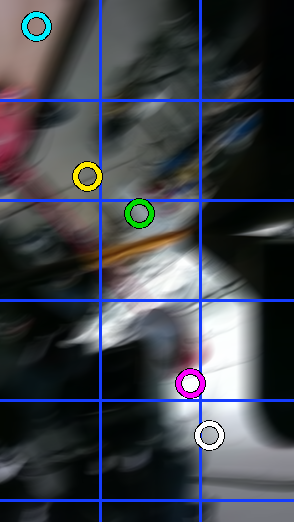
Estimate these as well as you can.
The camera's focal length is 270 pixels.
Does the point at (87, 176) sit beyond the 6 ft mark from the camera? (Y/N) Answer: Y
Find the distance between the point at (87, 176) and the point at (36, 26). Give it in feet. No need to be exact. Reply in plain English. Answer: Roughly 12 ft.
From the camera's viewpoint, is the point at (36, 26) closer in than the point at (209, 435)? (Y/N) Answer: Y
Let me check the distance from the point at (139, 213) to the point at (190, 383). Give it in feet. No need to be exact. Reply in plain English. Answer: It comes to 11 ft.
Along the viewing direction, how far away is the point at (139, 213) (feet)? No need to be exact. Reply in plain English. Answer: The depth is 17 ft.
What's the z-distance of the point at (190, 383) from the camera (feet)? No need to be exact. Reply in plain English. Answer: Maybe 11 ft.
